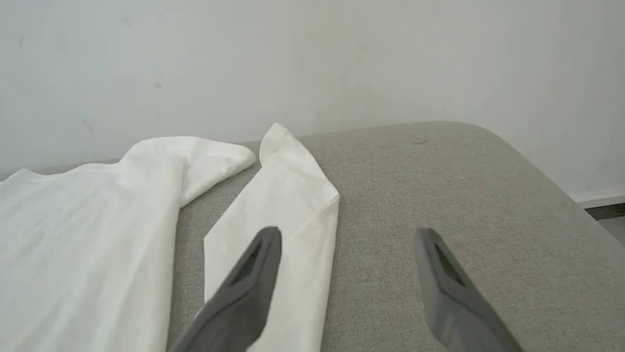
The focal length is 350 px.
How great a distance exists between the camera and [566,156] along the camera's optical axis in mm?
626

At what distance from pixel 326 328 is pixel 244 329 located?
13.6cm

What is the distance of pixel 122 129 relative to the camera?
1.862 feet

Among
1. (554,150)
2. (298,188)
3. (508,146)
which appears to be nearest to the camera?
(298,188)

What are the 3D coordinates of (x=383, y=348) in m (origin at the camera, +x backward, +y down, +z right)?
(-0.191, 0.098, 0.040)

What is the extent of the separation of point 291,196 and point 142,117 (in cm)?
36.2

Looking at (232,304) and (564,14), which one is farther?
(564,14)

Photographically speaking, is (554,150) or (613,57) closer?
(613,57)

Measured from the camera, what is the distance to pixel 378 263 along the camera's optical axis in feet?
0.79

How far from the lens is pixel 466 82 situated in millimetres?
540

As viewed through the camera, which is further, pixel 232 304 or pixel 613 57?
pixel 613 57

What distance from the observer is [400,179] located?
32.7 cm

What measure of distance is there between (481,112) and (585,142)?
9.43 inches

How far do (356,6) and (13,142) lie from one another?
558mm

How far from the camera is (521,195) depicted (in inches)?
11.78

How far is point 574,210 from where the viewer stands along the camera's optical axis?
285 millimetres

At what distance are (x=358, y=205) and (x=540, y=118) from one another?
1.562 ft

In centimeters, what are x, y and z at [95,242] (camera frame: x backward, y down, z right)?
(-28.6, 5.2, -16.9)

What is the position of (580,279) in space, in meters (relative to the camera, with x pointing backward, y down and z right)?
(-0.218, 0.071, 0.185)

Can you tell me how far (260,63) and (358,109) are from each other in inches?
6.37

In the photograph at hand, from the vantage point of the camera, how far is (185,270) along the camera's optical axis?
9.98 inches

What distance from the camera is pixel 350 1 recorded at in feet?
1.55

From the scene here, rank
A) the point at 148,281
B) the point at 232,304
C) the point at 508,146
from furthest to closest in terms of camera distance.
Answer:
the point at 508,146 > the point at 148,281 > the point at 232,304
